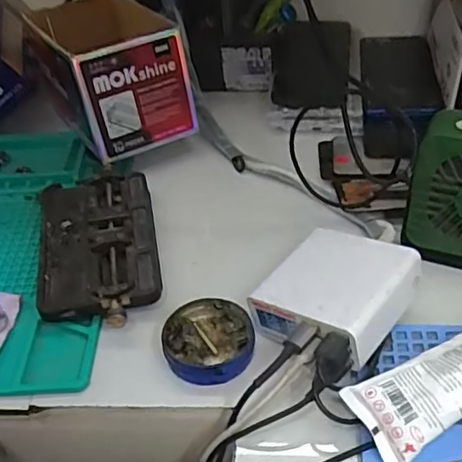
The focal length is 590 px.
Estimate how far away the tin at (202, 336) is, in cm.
40.9
